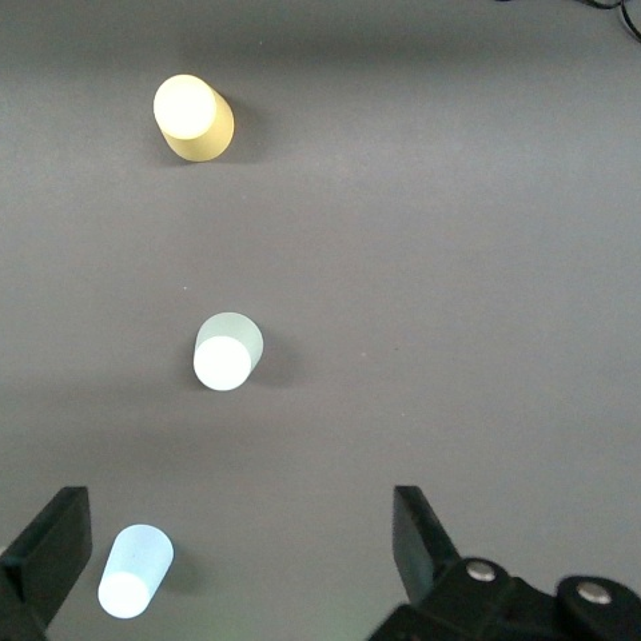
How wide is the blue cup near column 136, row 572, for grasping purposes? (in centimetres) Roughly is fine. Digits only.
7

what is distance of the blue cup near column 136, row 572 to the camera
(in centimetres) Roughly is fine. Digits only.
57

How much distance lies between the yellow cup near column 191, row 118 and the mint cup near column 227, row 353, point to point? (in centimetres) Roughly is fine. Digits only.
22

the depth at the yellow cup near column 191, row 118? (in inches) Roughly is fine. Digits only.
18

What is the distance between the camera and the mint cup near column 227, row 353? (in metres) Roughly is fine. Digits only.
0.51

